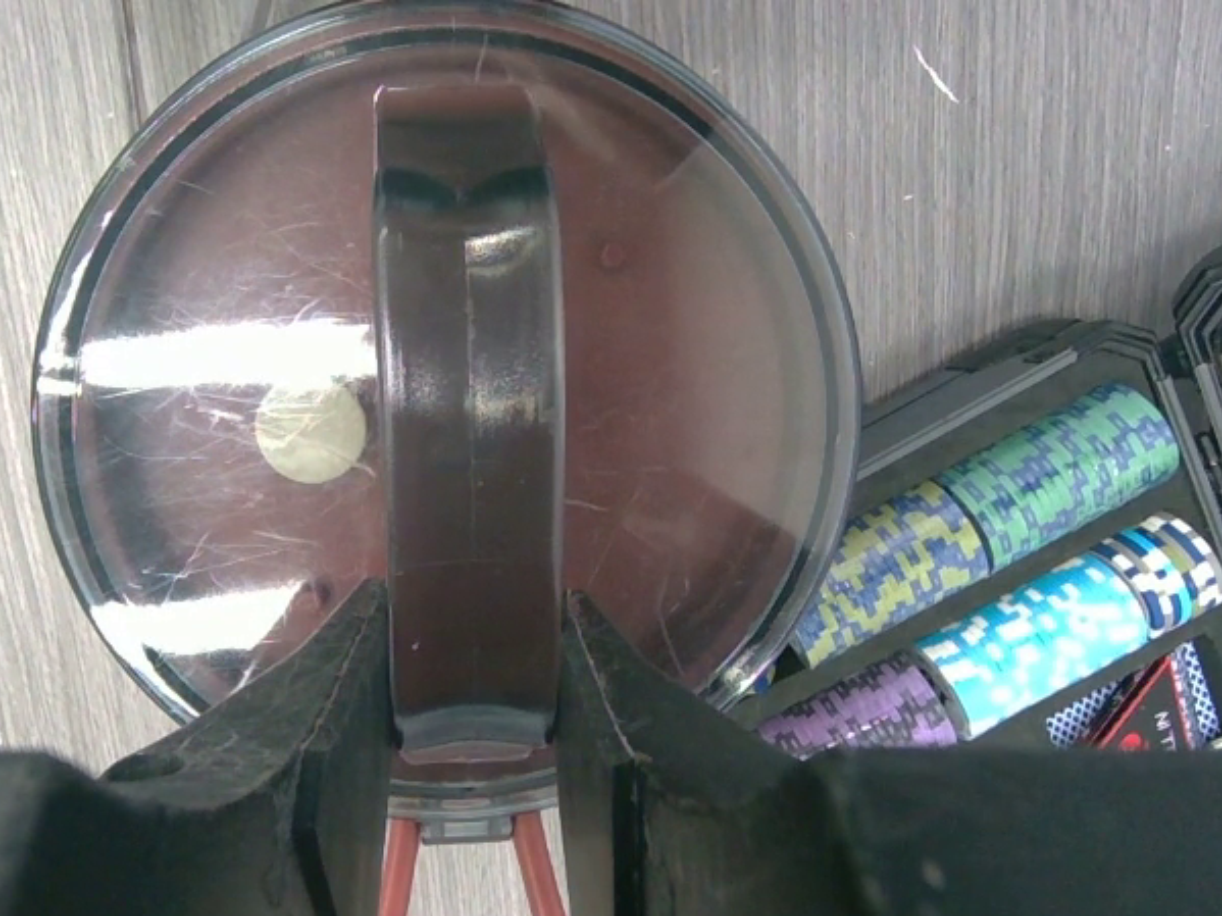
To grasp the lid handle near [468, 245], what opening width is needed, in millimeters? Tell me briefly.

The real-world width of the lid handle near [468, 245] is close to 23 mm.

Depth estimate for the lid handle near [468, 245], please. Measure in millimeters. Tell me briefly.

From the viewpoint of this photo, the lid handle near [468, 245] is 111 mm away.

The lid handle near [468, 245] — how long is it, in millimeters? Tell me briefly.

At full length, the lid handle near [468, 245] measures close to 102 mm.

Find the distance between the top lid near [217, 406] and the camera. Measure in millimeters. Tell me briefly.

In camera coordinates, the top lid near [217, 406] has a depth of 152 mm.

